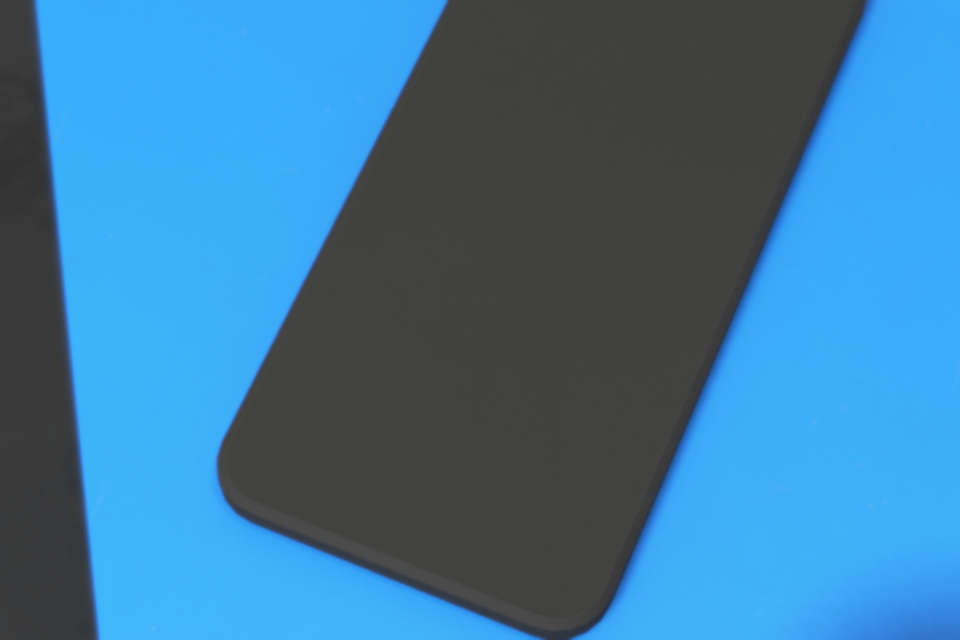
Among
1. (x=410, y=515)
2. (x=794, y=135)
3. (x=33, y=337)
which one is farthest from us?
(x=33, y=337)

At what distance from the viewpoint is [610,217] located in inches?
19.27

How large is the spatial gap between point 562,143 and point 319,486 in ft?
0.270

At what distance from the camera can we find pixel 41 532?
37.52 inches

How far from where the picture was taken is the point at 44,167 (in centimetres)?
102.0

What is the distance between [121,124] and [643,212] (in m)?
0.102

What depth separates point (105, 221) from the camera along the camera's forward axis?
498 mm

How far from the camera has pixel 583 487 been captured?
0.465 meters

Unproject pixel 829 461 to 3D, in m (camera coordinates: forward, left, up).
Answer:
(0.477, -0.063, -0.025)

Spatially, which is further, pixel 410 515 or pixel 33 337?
pixel 33 337

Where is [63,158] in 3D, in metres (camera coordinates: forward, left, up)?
(0.504, 0.079, 0.031)

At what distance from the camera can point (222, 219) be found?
0.498 meters

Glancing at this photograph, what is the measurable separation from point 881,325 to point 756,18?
0.066 meters

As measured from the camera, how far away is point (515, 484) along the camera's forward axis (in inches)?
18.33

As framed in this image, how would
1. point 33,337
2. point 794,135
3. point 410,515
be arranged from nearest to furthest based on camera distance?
point 410,515, point 794,135, point 33,337

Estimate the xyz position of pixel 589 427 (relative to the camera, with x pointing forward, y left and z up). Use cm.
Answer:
(47.1, -1.9, -1.9)

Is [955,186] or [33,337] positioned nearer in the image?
[955,186]

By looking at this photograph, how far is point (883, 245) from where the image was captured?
49.7cm

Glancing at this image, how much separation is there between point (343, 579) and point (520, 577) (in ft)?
0.106

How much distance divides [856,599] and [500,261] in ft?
0.291

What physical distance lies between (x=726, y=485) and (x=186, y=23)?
0.141 metres

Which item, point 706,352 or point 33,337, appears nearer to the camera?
point 706,352

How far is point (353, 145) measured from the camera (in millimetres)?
506
